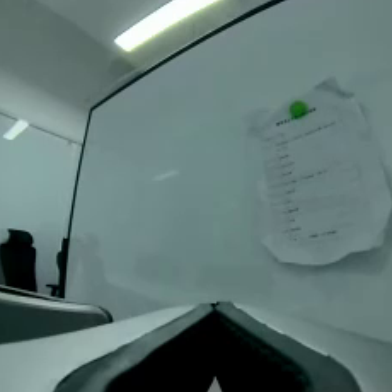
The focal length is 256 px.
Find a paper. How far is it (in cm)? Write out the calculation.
Location: (319, 176)
Opposite edges: (258, 177), (384, 167)
Span in the image = √((384 − 258)² + (177 − 167)²) = 126 px
Physical span ≈ 20.9 cm
Distance from the camera = focal length × physical span ÷ span in the image = 256 × 20.9 ÷ 126 = 42.5 cm
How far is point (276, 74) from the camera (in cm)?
49.8
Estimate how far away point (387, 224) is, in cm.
31.9
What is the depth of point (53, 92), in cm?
292.0
